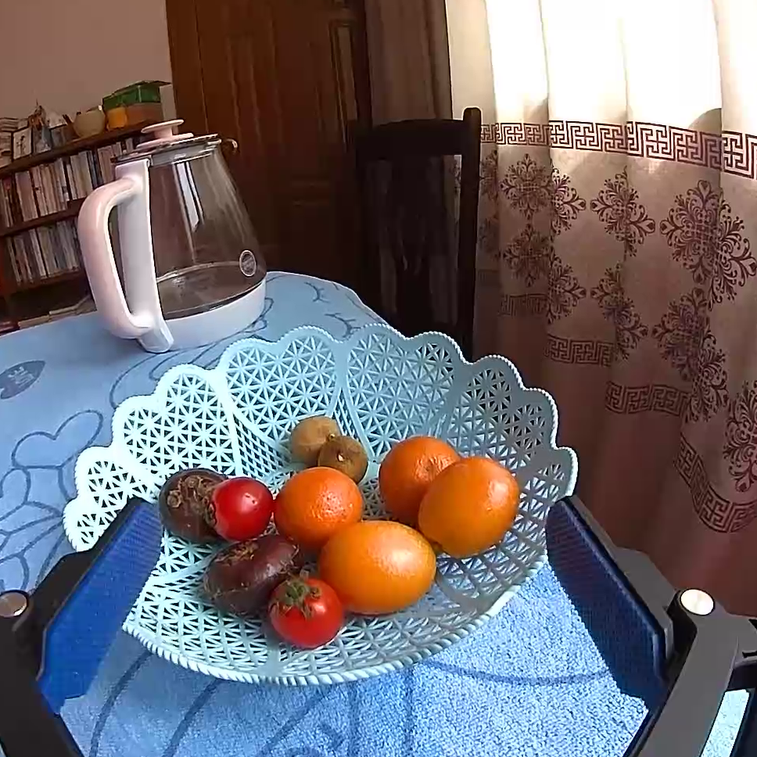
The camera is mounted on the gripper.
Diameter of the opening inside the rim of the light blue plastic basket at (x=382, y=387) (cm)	20 centimeters
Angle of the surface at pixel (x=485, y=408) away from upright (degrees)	36°
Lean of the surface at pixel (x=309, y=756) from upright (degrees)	90°
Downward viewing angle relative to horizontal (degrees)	30°
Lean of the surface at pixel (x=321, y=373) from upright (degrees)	36°
